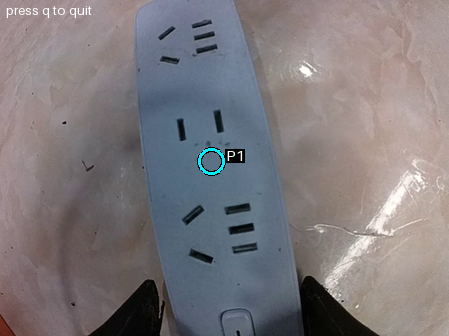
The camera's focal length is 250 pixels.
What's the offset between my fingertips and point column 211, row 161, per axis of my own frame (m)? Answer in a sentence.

That's 0.006 m left, 0.054 m up and 0.009 m forward.

